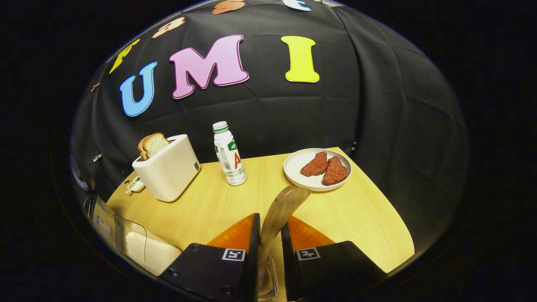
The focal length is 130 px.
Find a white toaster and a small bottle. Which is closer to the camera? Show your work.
White toaster: pixel (166, 169), depth: about 31.0 cm
Small bottle: pixel (226, 155), depth: about 34.5 cm
Depths: 31.0 < 34.5
Closer to the camera: white toaster
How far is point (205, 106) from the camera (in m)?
0.523
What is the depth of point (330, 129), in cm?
64.6
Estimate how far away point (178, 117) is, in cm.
52.1
